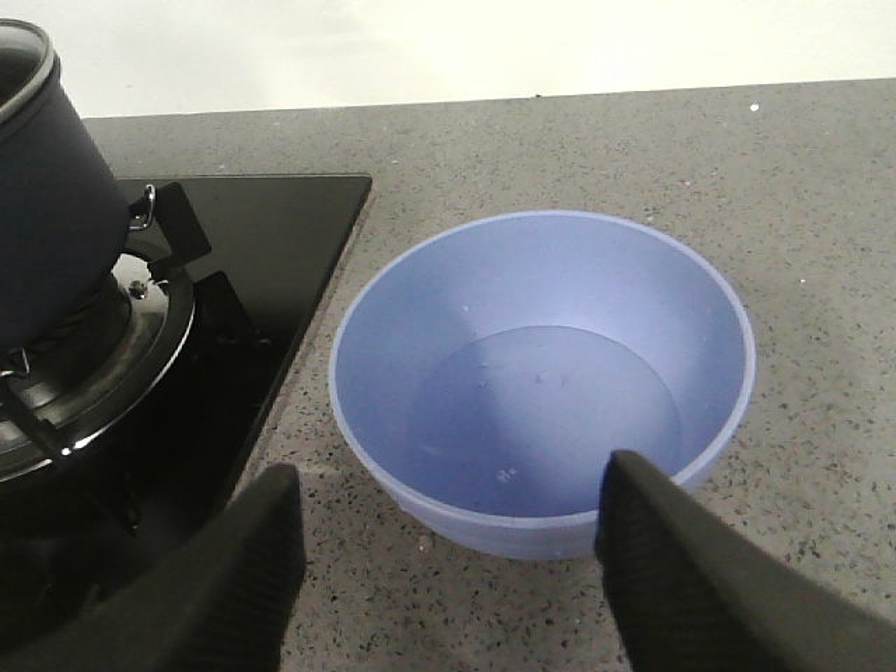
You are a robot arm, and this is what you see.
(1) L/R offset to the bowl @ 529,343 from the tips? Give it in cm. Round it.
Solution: 4 centimetres right
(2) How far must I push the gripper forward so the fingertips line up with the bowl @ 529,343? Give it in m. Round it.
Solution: 0.20 metres
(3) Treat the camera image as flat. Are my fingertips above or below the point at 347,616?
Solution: above
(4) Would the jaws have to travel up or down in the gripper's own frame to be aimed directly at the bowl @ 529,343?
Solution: down
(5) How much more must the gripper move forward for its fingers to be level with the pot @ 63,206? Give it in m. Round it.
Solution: 0.19 metres
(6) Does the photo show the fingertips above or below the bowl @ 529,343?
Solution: below
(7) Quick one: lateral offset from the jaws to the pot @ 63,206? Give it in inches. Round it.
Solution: 6 inches left
